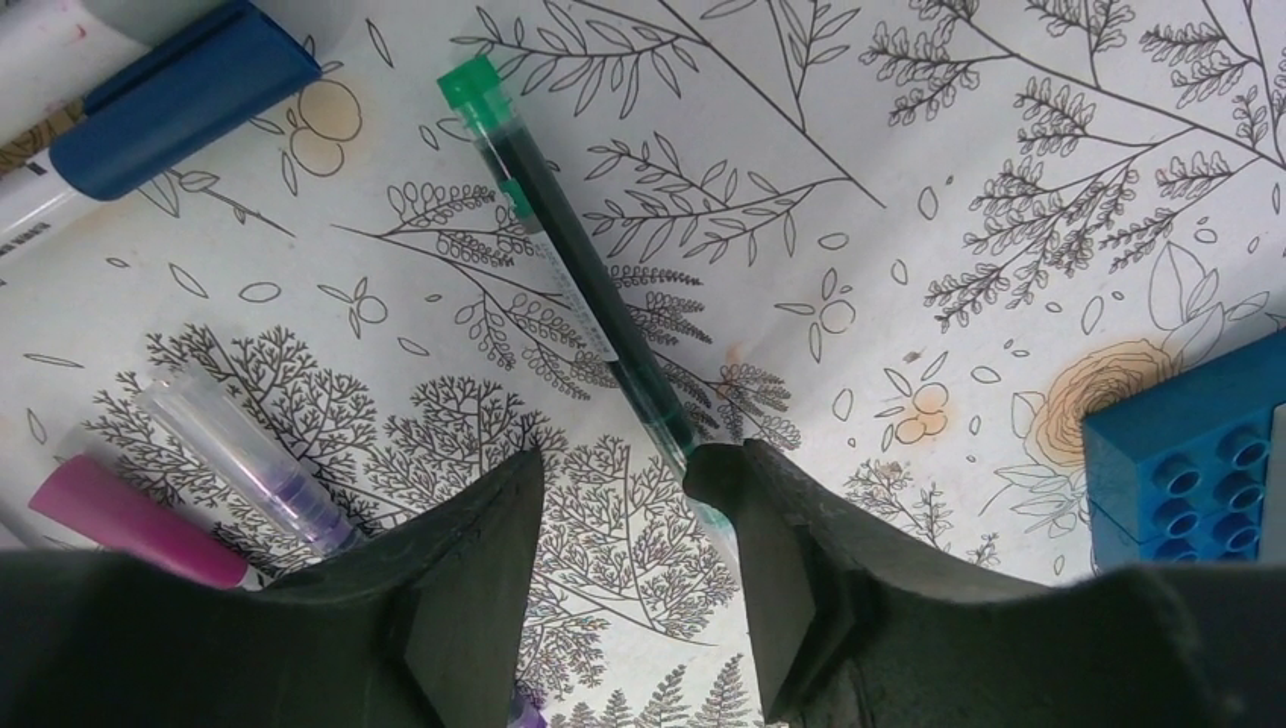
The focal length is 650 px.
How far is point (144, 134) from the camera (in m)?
0.098
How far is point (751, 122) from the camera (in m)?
0.120
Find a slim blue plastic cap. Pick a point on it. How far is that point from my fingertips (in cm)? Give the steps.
Where the fingertips would meet: at (636, 453), depth ≈ 14.9 cm
Slim blue plastic cap: at (229, 67), depth ≈ 9.5 cm
Forward = object depth - fingertip depth = 9.5 - 14.9 = -5.4 cm
Right of the fingertips ≈ -5.9 cm
Down from the fingertips ≈ -6.4 cm
Total distance = √(forward² + right² + down²) = √((-5.4)² + (-5.9)² + (-6.4)²) = 10.2 cm
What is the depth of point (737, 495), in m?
0.134
